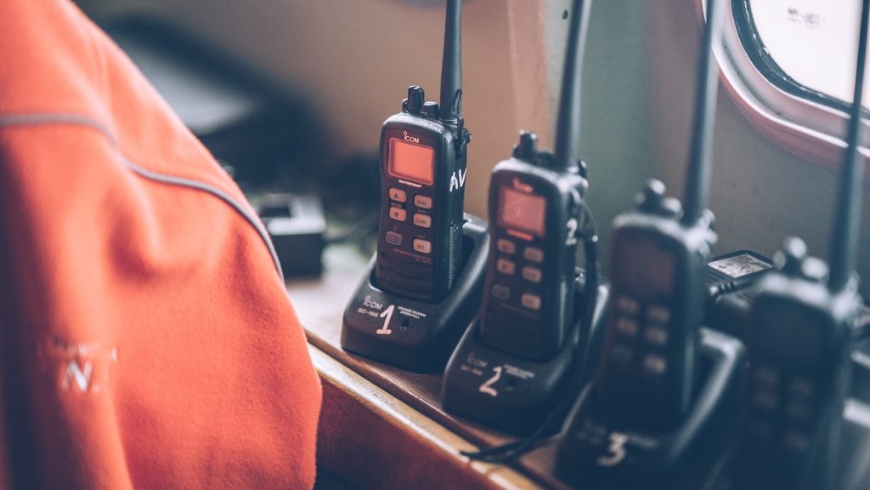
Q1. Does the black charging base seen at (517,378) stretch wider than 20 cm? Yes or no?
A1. No

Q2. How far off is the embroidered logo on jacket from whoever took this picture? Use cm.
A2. 78

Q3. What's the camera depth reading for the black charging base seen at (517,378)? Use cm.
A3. 86

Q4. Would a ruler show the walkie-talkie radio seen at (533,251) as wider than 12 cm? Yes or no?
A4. No

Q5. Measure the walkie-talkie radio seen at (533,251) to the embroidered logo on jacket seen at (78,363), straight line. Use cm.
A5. 29

